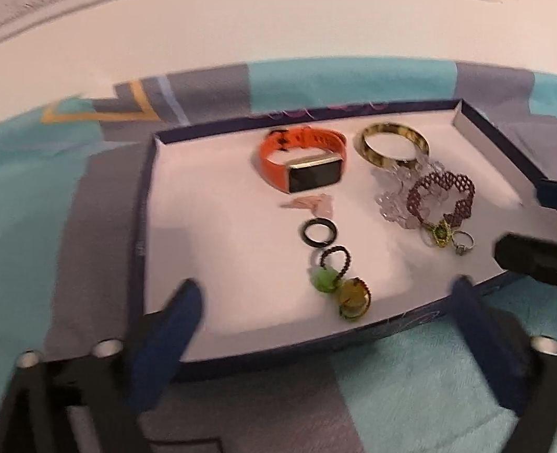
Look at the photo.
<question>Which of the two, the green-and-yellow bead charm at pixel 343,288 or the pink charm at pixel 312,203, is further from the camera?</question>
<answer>the pink charm</answer>
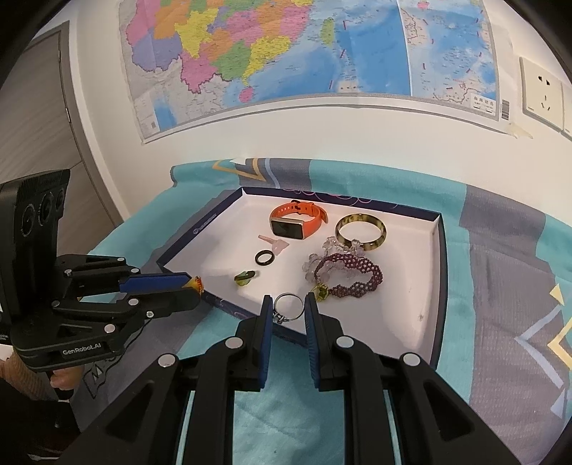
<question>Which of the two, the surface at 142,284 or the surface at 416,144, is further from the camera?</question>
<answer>the surface at 416,144</answer>
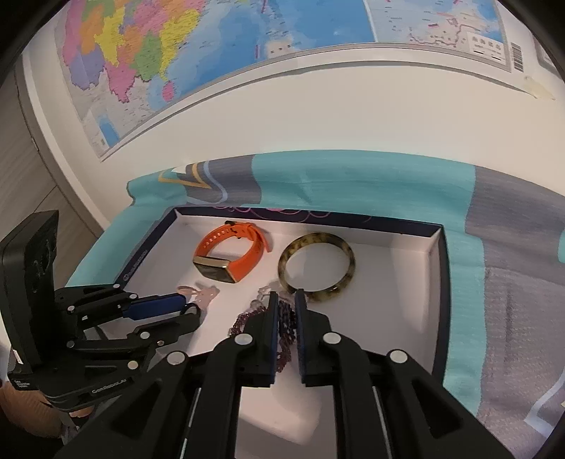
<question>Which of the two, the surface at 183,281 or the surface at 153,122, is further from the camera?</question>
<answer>the surface at 153,122</answer>
